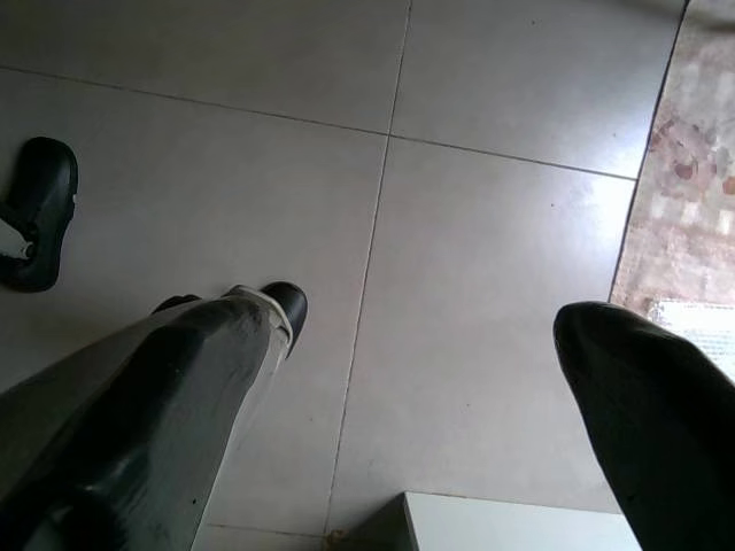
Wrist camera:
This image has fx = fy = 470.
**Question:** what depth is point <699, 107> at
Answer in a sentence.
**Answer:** It's 64.9 cm away.

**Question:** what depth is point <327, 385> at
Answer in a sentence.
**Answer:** It's 67.5 cm away.

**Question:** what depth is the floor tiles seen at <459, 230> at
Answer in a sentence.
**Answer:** It's 65.2 cm away.

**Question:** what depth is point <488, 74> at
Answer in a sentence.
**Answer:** It's 62.4 cm away.

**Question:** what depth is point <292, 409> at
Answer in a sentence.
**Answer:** It's 67.8 cm away.

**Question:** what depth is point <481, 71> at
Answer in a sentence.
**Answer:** It's 62.3 cm away.

